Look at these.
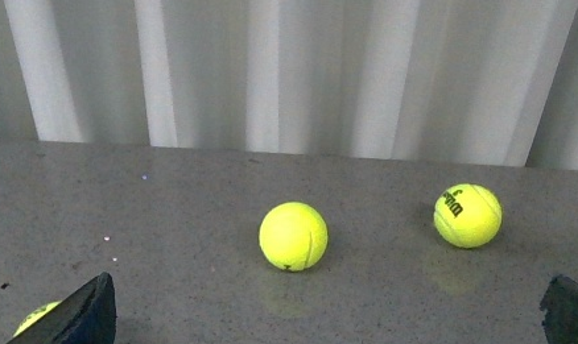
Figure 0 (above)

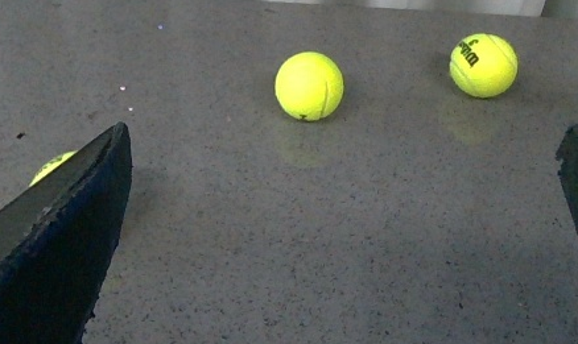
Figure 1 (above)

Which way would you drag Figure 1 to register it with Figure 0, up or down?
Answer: down
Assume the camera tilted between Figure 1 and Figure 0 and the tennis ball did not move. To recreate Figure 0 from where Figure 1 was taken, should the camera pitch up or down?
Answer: up
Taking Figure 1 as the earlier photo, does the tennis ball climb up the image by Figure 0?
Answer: no
